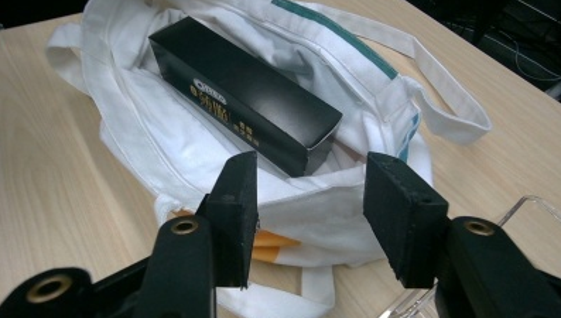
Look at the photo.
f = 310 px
Q: How far is the surface at (269, 163) from where the picture was taken (inches)? Number only.
A: 10.8
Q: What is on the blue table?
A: The table is light wood-coloured, not blue; a bag and a box are on it.
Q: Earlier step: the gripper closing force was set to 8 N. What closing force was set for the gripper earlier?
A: 8 N
Q: Tell me which of the surface at (74, 105) and the box seen at (247, 93) sits nearer to the lens.
A: box seen at (247, 93)
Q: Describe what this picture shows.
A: A gripper is held over a white fabric bag on a light wood-coloured table, with a long dark box lying on the bag and a wire object at the right.
Q: How far apart are the surface at (74, 105) and the box seen at (247, 93) in real space, point to point (inches)? Number only.
A: 7.0
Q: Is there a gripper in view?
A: Yes, two dark gripper jaws are in view.
